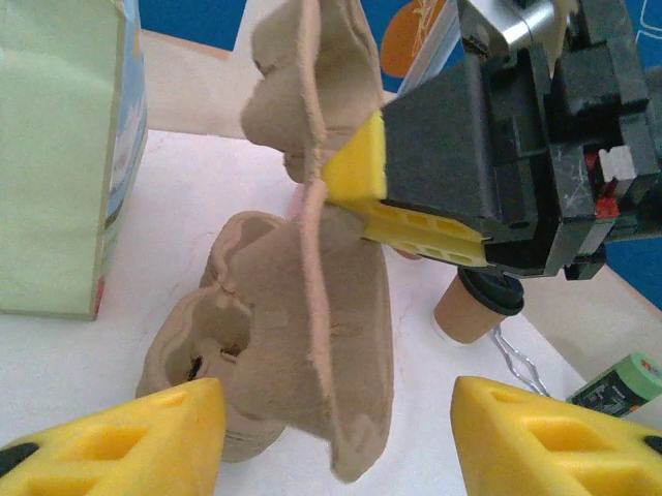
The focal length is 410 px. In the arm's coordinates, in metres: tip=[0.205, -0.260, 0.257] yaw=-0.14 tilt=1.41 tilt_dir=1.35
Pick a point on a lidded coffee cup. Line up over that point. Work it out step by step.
Lidded coffee cup: pixel (468, 308)
Where the gripper would land: below the image
Error right in the image ≈ 0.251 m
Error up in the image ≈ 0.292 m
Image right, in the arm's axes = (cos(yaw), sin(yaw)) = (cos(-0.14), sin(-0.14)) = (0.990, -0.140)
Image up, in the arm's axes = (-sin(yaw), cos(yaw)) = (0.140, 0.990)
Move = error right × image right + error up × image up = 0.251 × (0.990, -0.140) + 0.292 × (0.140, 0.990) = (0.289, 0.254) m
Goal = tip + move = (0.205, -0.260) + (0.289, 0.254) = (0.494, -0.006) m
Distance to move = √(0.289² + 0.254²) = 0.385 m
Lined up before the move (within 0.02 m)? 0.385 ≥ 0.02, so no
